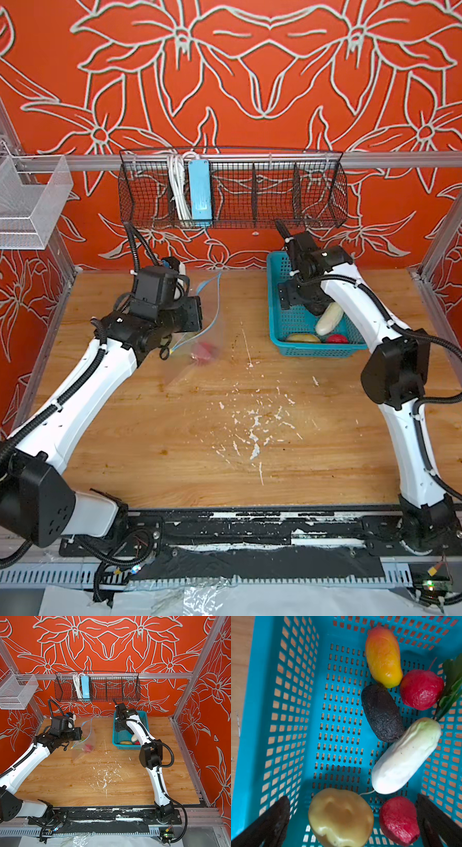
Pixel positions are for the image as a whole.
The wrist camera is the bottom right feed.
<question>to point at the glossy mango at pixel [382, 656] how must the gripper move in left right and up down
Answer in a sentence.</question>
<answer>The alignment correction needed for the glossy mango at pixel [382, 656] in the gripper frame is 43 millimeters right and 89 millimeters up.</answer>
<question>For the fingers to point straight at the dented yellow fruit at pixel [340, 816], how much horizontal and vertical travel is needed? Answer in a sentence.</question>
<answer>To line the gripper up with the dented yellow fruit at pixel [340, 816], it should move 14 millimeters left and 82 millimeters down.</answer>
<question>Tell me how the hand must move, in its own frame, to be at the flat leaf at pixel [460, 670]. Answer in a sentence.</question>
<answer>The displacement from the fingertips to the flat leaf at pixel [460, 670] in the end-effector frame is 139 millimeters right, 74 millimeters up and 114 millimeters forward.</answer>
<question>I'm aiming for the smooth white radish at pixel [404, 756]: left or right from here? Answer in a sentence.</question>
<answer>With the gripper as reference, the smooth white radish at pixel [404, 756] sits to the right.</answer>
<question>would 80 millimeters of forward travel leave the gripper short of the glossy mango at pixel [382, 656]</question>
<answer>yes</answer>
